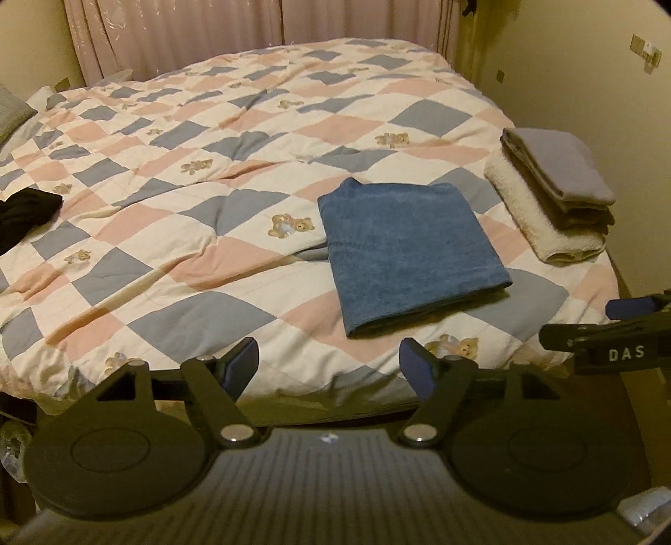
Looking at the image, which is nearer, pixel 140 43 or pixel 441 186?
pixel 441 186

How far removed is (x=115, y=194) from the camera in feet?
2.05

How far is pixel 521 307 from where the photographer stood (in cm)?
39.3

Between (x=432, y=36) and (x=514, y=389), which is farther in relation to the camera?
(x=432, y=36)

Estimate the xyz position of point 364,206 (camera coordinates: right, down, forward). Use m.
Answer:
(0.053, -0.096, 0.477)

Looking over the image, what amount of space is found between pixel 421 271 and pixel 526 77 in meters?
1.88

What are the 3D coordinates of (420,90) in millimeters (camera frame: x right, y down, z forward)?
(246, -484, 727)

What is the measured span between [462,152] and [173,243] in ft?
2.09

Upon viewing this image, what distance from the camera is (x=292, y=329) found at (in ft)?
1.29

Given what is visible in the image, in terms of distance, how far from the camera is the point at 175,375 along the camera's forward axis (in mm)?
91

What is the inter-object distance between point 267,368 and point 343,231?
0.23m

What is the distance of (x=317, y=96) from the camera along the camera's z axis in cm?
82.3

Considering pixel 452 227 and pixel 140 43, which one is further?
pixel 140 43

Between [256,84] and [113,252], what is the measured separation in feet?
2.41

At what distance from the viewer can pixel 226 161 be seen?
2.134 ft

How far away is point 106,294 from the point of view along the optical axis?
1.408 ft

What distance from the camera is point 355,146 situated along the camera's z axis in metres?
0.67

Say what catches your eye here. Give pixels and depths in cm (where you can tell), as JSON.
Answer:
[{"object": "folded blue towel", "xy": [409, 252], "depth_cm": 43.2}, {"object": "checked bedspread", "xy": [201, 218], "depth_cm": 53.1}, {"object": "black garment", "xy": [25, 214]}]
